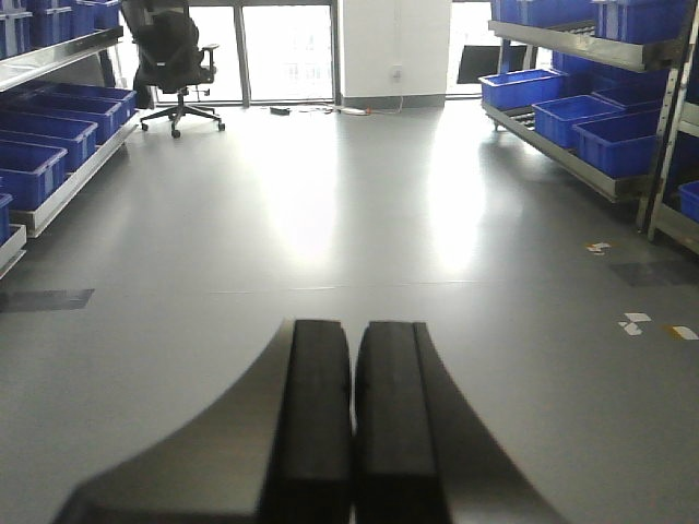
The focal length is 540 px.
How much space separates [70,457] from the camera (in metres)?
1.24

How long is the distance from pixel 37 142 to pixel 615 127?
2.69m

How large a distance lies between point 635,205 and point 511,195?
22.26 inches

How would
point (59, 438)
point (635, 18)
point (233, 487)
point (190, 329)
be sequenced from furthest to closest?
point (635, 18) > point (190, 329) > point (59, 438) > point (233, 487)

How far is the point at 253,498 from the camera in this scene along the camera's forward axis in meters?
0.06

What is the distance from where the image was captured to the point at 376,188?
2916mm

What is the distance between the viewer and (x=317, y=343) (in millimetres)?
105

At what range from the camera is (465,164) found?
3.25 m

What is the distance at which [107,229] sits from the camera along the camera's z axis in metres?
2.45

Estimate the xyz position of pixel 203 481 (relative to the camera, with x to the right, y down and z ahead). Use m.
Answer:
(-0.016, 0.029, 0.065)

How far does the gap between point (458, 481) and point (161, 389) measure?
4.988 ft

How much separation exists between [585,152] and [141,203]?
217.1 centimetres

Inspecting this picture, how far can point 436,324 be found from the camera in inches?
68.78

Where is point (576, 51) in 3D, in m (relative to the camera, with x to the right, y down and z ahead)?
(1.157, -0.898, 2.620)

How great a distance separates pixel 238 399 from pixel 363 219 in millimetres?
2447

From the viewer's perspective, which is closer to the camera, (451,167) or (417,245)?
(417,245)

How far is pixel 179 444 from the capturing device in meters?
0.07

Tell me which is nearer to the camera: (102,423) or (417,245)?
(102,423)

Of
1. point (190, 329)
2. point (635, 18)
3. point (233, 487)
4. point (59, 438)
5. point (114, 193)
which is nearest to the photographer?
point (233, 487)

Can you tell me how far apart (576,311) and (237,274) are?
1201mm

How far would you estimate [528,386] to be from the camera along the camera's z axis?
4.835 feet

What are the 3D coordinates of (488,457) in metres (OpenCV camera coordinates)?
(0.022, 0.031, 0.077)
